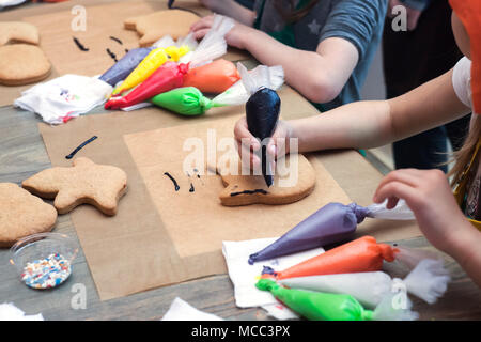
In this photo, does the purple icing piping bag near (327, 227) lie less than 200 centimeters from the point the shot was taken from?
Yes.

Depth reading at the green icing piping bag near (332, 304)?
Estimated at 83.5 centimeters.

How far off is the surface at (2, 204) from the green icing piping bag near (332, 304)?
I get 40.5 centimeters.

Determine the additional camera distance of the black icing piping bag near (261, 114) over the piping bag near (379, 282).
Approximately 18.2 centimeters.

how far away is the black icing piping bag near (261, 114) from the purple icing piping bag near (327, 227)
That's roughly 17.9 centimeters.

